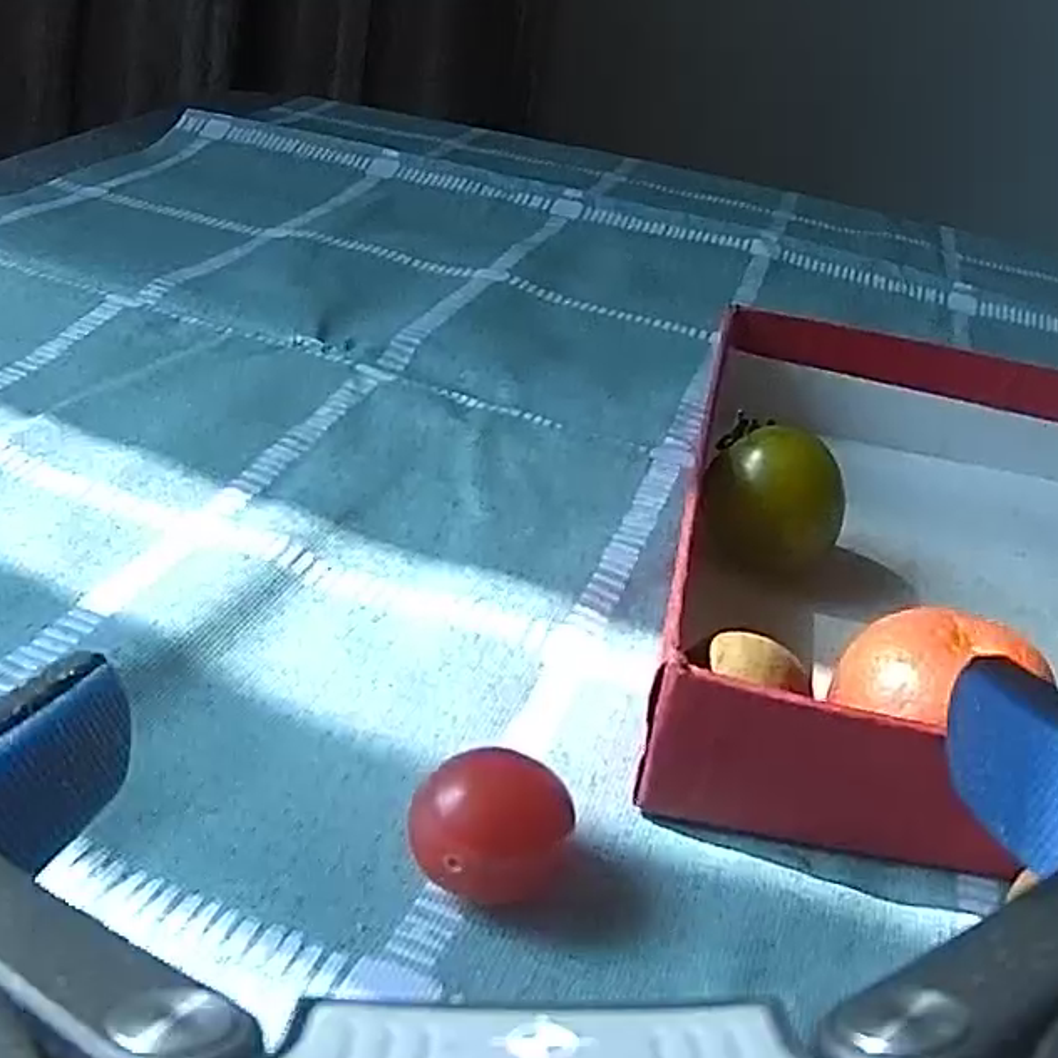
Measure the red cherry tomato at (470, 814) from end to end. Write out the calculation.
True size ≈ 2.5 cm
Opposite edges: (419, 789), (561, 860)
Size in pixels = √((561 − 419)² + (860 − 789)²) = 159 px
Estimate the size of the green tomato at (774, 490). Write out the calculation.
True size ≈ 3.4 cm
Opposite edges: (774, 424), (774, 573)
Size in pixels = 573 − 424 = 149 px
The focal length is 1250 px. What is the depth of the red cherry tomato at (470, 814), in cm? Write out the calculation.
Distance = focal length × true size ÷ size in pixels = 1250 × 2.5 ÷ 159 = 19.7 cm
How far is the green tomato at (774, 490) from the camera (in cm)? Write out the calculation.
Distance = focal length × true size ÷ size in pixels = 1250 × 3.4 ÷ 149 = 28.5 cm
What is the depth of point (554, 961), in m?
0.176
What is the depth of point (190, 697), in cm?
22.1
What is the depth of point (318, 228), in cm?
48.6
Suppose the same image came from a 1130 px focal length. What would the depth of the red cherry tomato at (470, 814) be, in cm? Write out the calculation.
Distance = focal length × true size ÷ size in pixels = 1130 × 2.5 ÷ 159 = 17.8 cm
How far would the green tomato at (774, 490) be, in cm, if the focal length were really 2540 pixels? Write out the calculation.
Distance = focal length × true size ÷ size in pixels = 2540 × 3.4 ÷ 149 = 58.0 cm
